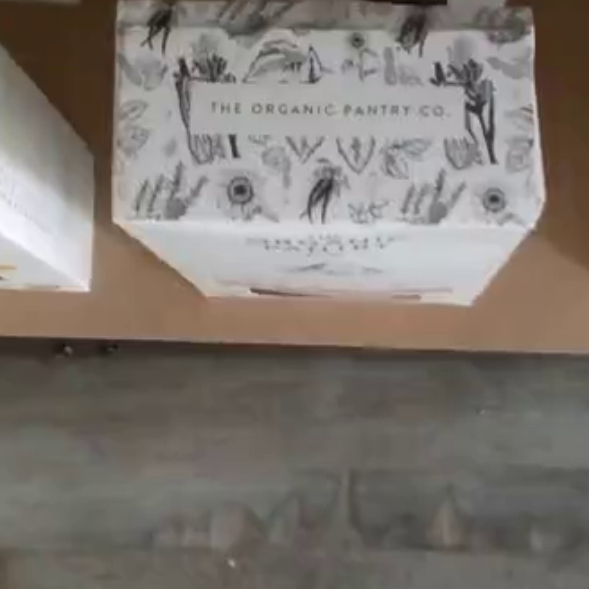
the white box at (316,149) width estimate: 0.118 m.
the white box at (316,149) observed depth: 0.302 m.
